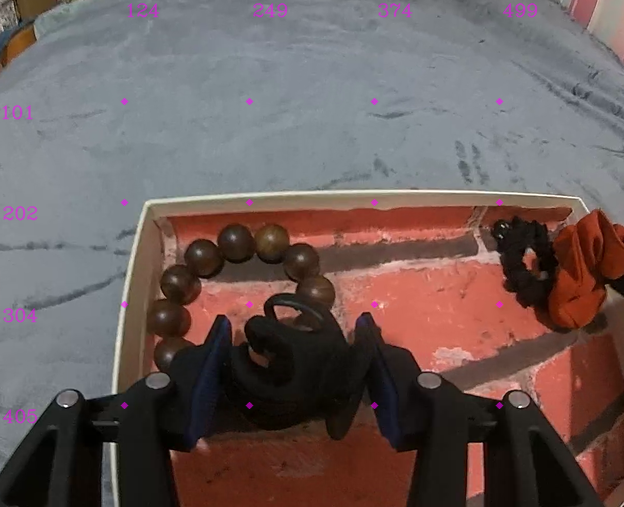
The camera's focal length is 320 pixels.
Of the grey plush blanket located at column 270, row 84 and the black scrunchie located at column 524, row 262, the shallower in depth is the black scrunchie.
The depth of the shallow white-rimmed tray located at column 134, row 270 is 130 millimeters.
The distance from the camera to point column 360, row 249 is 189 millimeters.
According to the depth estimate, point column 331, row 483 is 117 millimeters from the camera.
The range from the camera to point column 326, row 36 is 380 millimeters.
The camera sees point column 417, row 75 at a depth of 338 millimeters.
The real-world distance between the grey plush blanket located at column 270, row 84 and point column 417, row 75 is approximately 190 millimeters.
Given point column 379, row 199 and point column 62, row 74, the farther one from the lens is point column 62, row 74.
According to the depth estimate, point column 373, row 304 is 170 millimeters from the camera.
